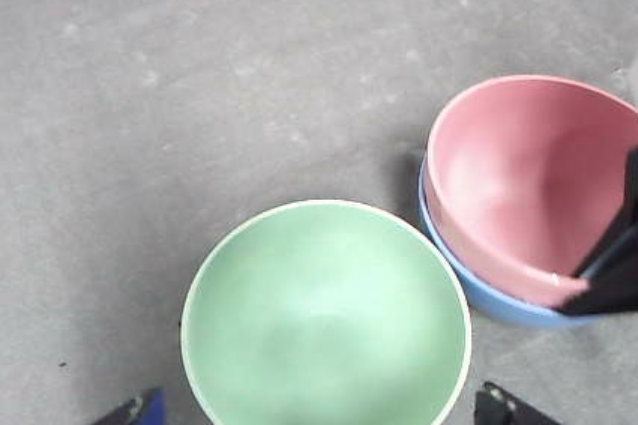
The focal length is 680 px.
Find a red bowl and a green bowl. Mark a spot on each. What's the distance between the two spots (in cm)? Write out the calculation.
Red bowl: pixel (529, 185), depth ≈ 44.2 cm
Green bowl: pixel (326, 337), depth ≈ 42.4 cm
Offset in the image plane ≈ 16.3 cm
Depth offset = 44.2 - 42.4 = 1.8 cm
Total distance = √(offset in the image plane² + depth offset²) = √(16.3² + 1.8²) = 16.4 cm
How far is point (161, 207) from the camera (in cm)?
47.0
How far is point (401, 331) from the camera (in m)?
0.40
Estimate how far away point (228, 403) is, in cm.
35.6
